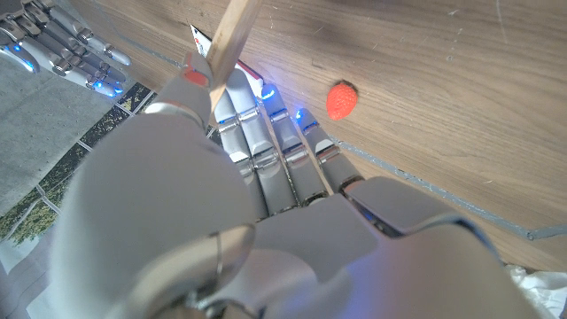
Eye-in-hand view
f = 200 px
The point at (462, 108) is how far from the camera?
Looking through the camera, the point at (462, 108) is about 216 mm away.
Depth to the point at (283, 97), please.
The camera depth at the point at (283, 97) is 377 mm.
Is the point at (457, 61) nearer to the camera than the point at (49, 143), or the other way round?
In the comparison between the point at (49, 143) and the point at (457, 61), the closer to the camera is the point at (457, 61).
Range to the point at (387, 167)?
The distance from the camera to the point at (387, 167) comes out to 357 mm.
